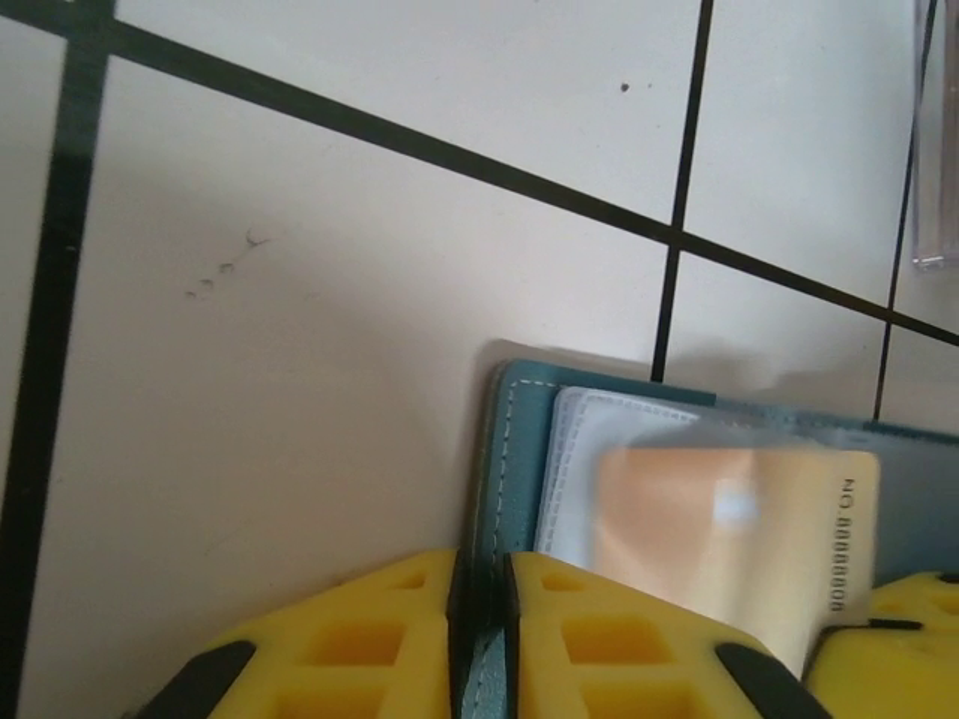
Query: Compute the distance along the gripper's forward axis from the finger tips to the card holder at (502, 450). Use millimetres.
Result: 10 millimetres
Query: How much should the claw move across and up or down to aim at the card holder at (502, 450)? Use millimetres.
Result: Right by 3 millimetres, up by 18 millimetres
